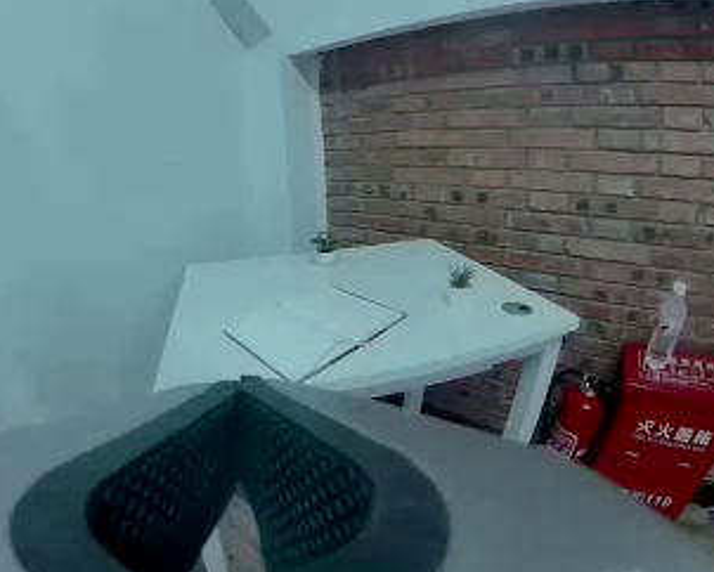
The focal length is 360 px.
From where the picture was taken, the white table near 485,334 is about 27.6 inches away.
Comparing the spot at pixel 258,83 with the spot at pixel 429,308, the object at greater depth is the spot at pixel 258,83.
The open notebook near 308,329 appears at a camera distance of 27.6 inches.
The spot at pixel 502,60 lies at roughly 36.9 inches from the camera.
